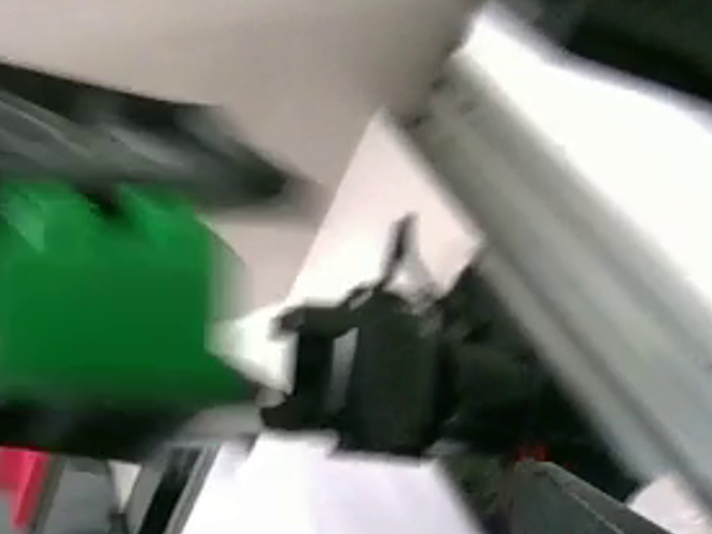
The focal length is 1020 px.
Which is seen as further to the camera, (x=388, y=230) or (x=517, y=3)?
(x=388, y=230)

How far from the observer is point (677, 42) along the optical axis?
17.70 inches

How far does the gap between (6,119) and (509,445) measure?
442mm

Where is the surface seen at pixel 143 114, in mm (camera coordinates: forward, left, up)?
(161, 34, 24)

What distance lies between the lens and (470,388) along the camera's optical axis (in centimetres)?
54.2

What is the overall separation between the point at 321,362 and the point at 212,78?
311 millimetres

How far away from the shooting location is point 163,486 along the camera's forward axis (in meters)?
1.10

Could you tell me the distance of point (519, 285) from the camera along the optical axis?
62.1cm

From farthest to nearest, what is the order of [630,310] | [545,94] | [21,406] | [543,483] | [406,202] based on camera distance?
[406,202] → [545,94] → [630,310] → [21,406] → [543,483]

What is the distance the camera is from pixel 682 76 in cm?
46.5

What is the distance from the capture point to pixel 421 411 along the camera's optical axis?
50.4 cm

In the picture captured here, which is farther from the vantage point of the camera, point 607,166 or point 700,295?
point 607,166

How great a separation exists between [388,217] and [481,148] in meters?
0.10

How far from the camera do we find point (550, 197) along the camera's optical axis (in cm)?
61.5

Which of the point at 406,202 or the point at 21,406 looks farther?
the point at 406,202

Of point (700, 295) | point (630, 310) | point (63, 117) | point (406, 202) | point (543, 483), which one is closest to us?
point (543, 483)

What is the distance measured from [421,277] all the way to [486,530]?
182 mm

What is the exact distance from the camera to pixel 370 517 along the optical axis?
2.328ft

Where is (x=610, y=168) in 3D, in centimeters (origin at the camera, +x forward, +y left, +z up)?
(57.1, -13.6, 5.2)

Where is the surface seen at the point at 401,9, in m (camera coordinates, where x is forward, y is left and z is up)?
(0.759, -0.031, 0.186)

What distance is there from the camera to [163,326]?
0.14 meters

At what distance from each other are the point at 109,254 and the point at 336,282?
0.67 m
